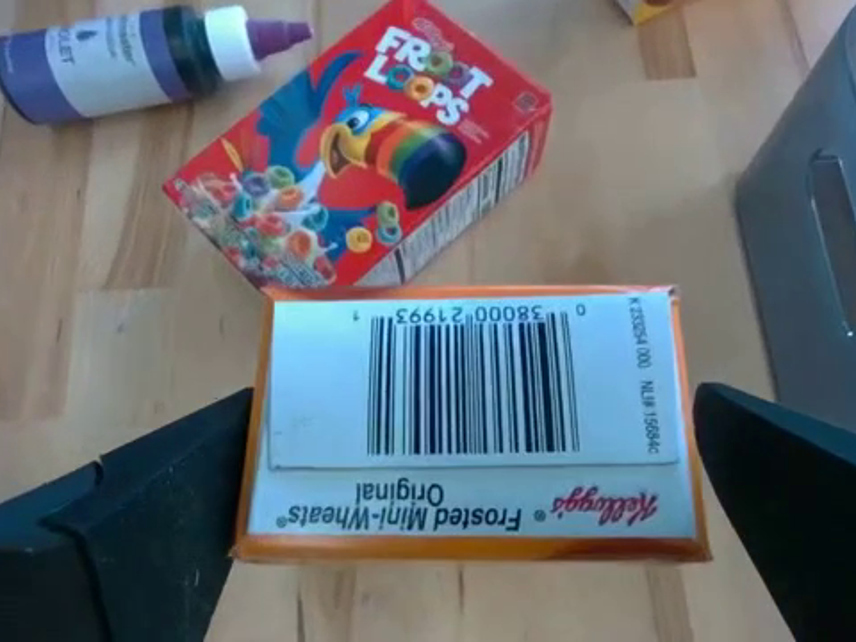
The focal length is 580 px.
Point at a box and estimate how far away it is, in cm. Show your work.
Pixel: (387, 145)
Endpoints: (241, 270), (493, 53)
Apparent size = √((493 - 241)² + (270 - 53)²) = 333 px
Physical size ≈ 11.6 cm
Depth = focal length · physical size / apparent size = 580 · 11.6 / 333 = 20.2 cm
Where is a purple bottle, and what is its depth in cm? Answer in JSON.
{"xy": [118, 63], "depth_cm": 21.9}
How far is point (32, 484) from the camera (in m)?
0.207
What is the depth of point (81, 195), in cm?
23.8
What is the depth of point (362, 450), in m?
0.086
